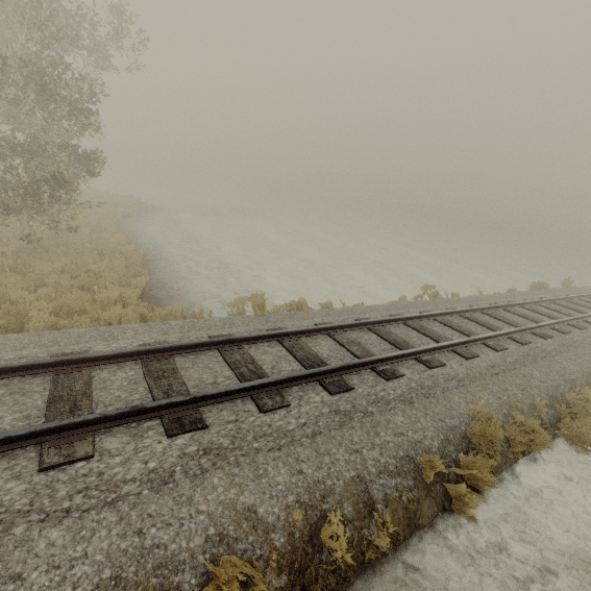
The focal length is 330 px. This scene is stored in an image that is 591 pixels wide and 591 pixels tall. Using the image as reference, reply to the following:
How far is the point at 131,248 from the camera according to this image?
13113mm

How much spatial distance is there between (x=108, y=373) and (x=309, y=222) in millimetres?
31252

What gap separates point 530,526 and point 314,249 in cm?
1907

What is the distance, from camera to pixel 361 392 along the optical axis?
6.24 meters

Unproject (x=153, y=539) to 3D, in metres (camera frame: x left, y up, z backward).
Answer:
(1.46, -2.48, -3.43)

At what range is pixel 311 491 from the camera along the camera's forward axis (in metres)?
4.34

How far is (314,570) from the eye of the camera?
3821mm

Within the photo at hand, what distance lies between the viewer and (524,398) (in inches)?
293

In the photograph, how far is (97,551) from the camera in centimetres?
323

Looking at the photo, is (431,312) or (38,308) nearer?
(38,308)

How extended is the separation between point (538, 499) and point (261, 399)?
16.5 feet

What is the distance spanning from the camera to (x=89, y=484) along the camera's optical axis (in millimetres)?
3709

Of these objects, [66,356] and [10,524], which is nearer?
[10,524]

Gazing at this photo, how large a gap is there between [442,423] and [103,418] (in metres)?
5.43

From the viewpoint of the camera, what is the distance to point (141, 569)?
3.20 meters

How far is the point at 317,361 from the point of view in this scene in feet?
22.7

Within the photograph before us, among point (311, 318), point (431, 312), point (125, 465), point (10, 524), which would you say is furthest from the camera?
point (431, 312)

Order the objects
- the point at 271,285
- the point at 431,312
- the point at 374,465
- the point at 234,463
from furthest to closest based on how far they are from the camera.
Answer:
the point at 271,285 > the point at 431,312 > the point at 374,465 > the point at 234,463

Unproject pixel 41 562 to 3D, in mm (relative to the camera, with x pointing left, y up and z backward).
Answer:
(2352, -2456, -3058)

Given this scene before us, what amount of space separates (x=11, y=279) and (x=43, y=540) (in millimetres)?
8338

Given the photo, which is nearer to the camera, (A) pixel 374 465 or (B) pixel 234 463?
(B) pixel 234 463

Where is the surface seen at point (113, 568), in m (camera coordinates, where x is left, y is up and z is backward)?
(1.72, -2.56, -3.14)

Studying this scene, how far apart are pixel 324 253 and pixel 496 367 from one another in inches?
593
